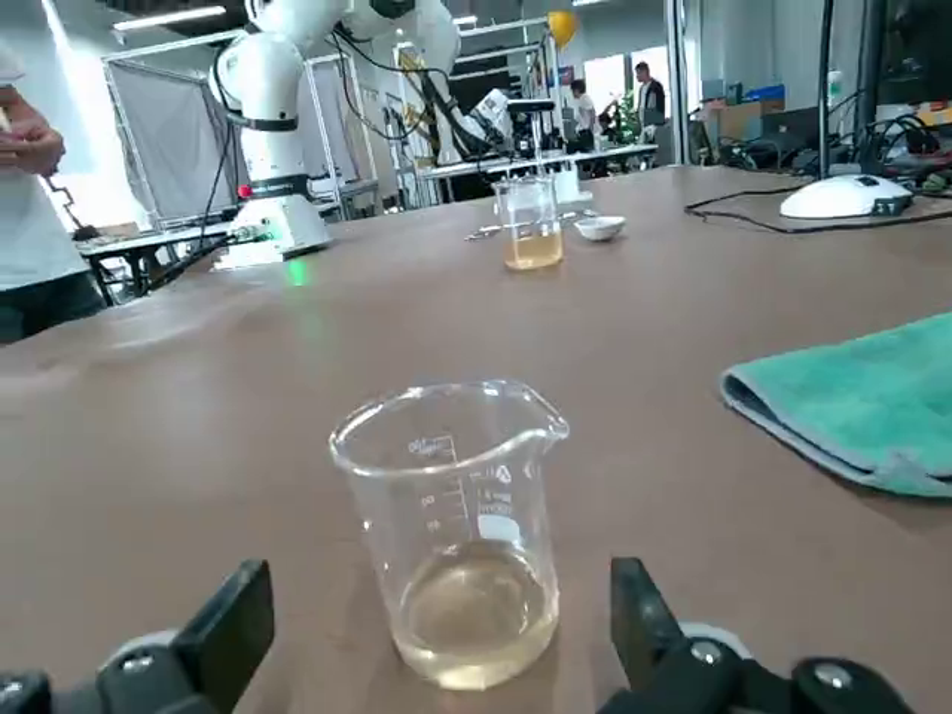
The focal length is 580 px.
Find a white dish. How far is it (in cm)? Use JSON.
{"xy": [606, 226], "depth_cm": 74.9}
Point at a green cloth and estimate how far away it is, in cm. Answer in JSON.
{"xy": [860, 405], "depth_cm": 24.7}
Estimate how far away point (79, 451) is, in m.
0.367
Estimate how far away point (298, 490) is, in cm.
27.8
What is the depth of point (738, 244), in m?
0.632
